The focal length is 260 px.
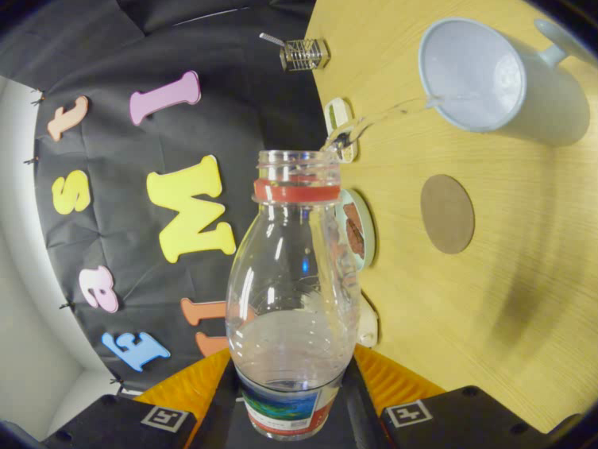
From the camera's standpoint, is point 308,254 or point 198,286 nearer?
point 308,254

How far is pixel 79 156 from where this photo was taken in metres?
0.790

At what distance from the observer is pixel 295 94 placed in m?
0.765

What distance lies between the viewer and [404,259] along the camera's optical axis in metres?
0.439

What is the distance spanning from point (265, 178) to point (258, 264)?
1.42 inches

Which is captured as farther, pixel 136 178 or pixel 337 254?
pixel 136 178

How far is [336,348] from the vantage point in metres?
0.095

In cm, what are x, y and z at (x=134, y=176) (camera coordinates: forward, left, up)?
(81.7, 60.6, 21.7)

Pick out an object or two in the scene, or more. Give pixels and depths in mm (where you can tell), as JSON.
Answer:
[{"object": "handle", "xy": [556, 55]}, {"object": "thin clear stream", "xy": [383, 116]}, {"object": "round brown coaster", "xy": [447, 214], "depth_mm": 303}, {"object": "red neck ring", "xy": [298, 194]}, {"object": "pale wooden bench", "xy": [526, 281]}]

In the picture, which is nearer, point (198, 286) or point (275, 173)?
point (275, 173)

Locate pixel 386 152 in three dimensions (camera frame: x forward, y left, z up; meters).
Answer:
(0.431, -0.156, 0.148)

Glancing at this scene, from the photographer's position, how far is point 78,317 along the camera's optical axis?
914 millimetres

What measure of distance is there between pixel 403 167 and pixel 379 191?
11.1cm

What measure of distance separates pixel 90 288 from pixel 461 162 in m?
1.398

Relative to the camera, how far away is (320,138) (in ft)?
2.581

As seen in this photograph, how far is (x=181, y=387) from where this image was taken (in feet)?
0.267

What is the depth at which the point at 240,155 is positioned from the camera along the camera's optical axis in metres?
0.794

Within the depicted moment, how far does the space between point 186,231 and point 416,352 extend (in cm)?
80.0
